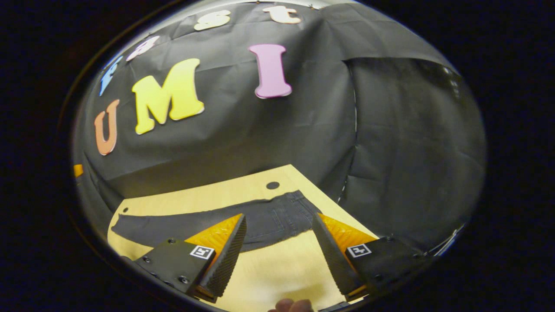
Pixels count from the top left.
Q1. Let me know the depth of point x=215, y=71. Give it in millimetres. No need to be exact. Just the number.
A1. 420

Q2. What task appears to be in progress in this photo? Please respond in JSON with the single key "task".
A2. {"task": "handling or folding a dark garment laid out on a table with a two-jawed gripper"}

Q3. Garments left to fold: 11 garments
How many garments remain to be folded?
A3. There are 11 garments left to fold.

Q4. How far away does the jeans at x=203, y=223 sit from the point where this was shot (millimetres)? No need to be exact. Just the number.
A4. 346

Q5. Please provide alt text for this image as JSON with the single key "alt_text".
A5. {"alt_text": "Fisheye view from a gripper with black and orange jaws above a light wooden surface holding a dark garment, with colourful letters on a black backdrop behind."}

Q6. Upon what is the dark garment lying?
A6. A light wooden surface

